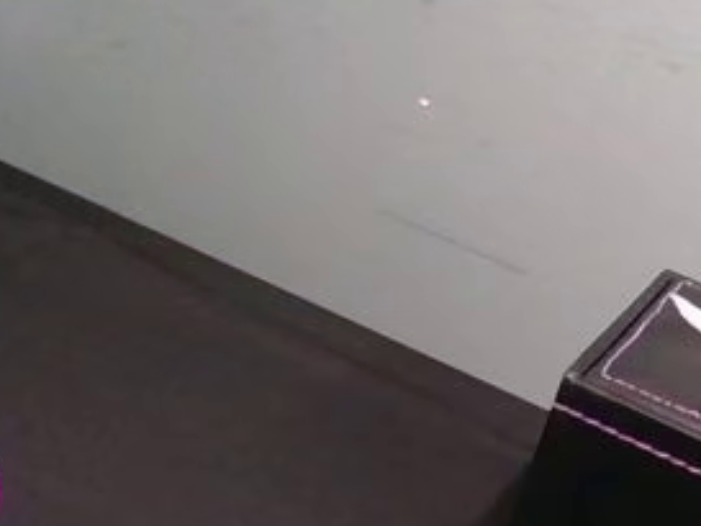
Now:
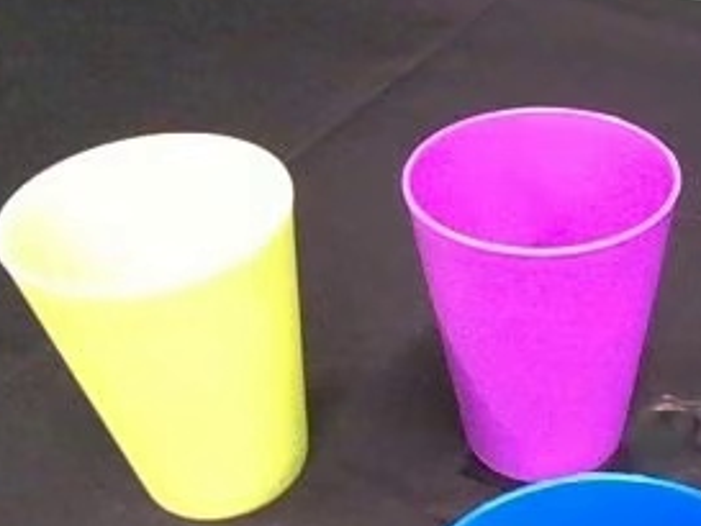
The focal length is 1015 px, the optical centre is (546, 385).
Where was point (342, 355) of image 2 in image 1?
out of view
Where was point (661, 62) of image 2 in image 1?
[198, 343]
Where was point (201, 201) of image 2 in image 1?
out of view
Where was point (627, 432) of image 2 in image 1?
out of view
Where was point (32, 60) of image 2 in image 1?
out of view
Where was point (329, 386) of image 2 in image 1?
out of view
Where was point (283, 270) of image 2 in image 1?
out of view
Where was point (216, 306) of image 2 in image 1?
out of view
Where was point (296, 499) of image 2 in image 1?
out of view
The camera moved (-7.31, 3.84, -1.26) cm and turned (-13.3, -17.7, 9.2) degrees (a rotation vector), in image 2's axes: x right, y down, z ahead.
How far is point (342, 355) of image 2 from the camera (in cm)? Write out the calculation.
Match in image 1: out of view, so can't triangulate
Depth ≈ 31.2 cm
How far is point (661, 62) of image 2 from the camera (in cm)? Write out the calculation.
Match in image 1: (198, 343)
Lens distortion: small
Corrected for the turn = (198, 343) rotated by (13.3, 17.7, -9.2) degrees = (498, 140)
Parallax in x = 498 - 661 = -163 px
Pixels from centre = 498 - 546 = -48 px
Depth = (focal length × move right - pixels from centre × move ahead) / parallax = (1015 × (-7.31) - (-48) × (-1.26)) / (-163) = (-7419.65 - 60.48) / (-163) = -7480.13 / (-163) = 45.9 cm
